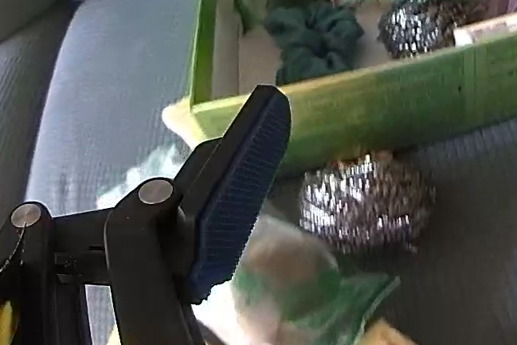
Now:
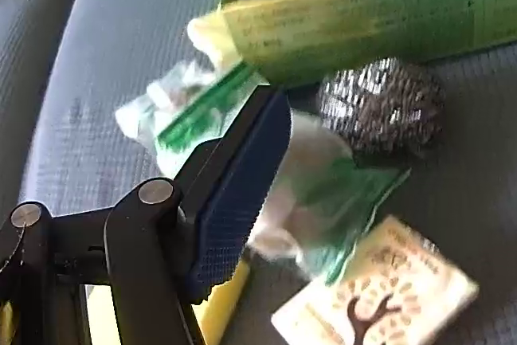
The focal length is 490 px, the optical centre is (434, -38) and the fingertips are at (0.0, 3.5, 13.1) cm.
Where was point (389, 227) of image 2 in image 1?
[381, 331]
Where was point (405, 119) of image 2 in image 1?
[392, 225]
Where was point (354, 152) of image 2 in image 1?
[340, 260]
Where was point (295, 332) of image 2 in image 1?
out of view
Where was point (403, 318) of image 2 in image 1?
out of view
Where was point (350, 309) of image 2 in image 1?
out of view
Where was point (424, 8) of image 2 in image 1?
[410, 96]
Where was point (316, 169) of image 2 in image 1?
[301, 282]
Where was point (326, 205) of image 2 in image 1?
[313, 318]
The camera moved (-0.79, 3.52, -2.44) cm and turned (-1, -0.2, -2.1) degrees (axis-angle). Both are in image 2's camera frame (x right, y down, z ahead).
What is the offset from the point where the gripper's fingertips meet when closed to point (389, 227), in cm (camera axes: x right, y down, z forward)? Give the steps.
In image 1: (381, 331)
Lens distortion: too large to triangulate
Depth ≈ 18.1 cm
Right of the camera ≈ -1.9 cm
Down from the camera ≈ 11.0 cm
From the fingertips = (right, down, depth) − fingertips = (-1.9, 11.0, 18.1) − (0.0, 3.5, 13.1) = (-1.9, 7.5, 5.0) cm
Between the fingers? no
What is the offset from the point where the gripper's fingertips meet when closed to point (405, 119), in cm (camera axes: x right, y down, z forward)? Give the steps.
In image 1: (392, 225)
Lens distortion: too large to triangulate
Depth ≈ 20.6 cm
Right of the camera ≈ -1.3 cm
Down from the camera ≈ 6.9 cm
From the fingertips = (right, down, depth) − fingertips = (-1.3, 6.9, 20.6) − (0.0, 3.5, 13.1) = (-1.3, 3.4, 7.5) cm
Between the fingers? no
